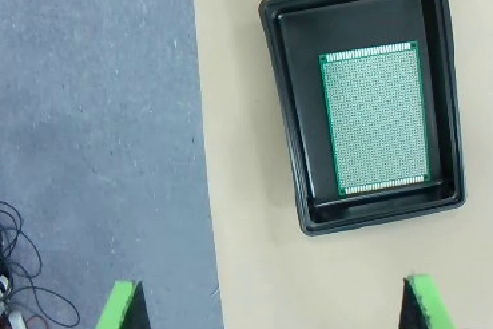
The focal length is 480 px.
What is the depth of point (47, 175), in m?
1.373
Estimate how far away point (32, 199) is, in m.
1.397
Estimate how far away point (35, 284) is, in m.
1.489
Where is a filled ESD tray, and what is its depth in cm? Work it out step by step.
Location: (287, 67)
Endpoints: (284, 117), (455, 85)
Apparent size = √((455 - 284)² + (117 - 85)²) = 174 px
Actual size ≈ 13.3 cm
Depth = focal length × actual size / apparent size = 480 × 13.3 / 174 = 36.7 cm
